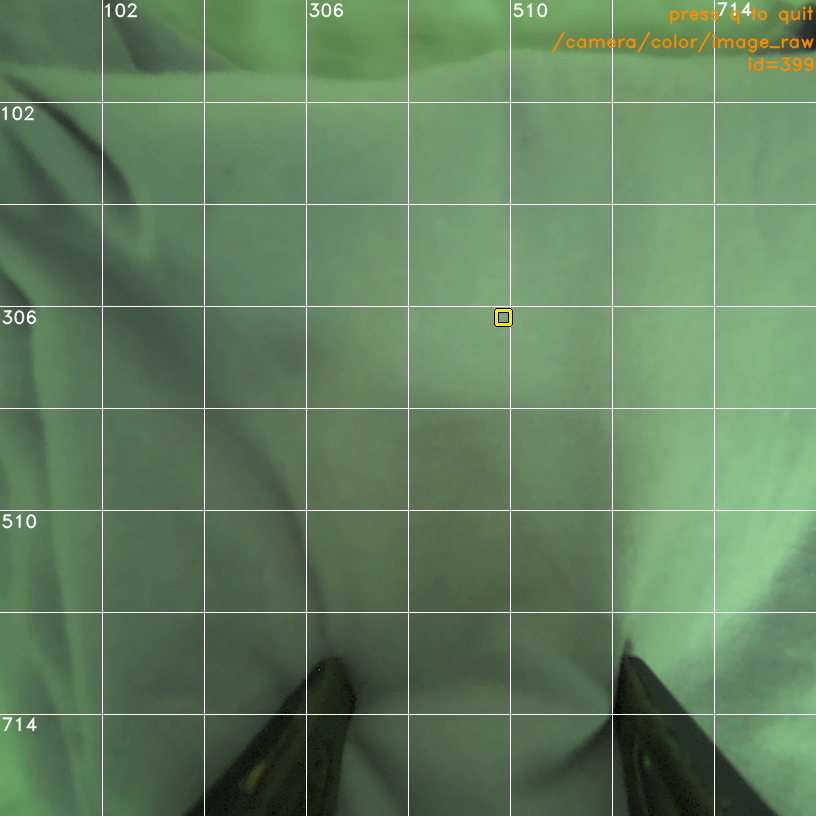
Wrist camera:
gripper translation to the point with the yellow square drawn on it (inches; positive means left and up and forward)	[-0.3, 2.6, 1.0]
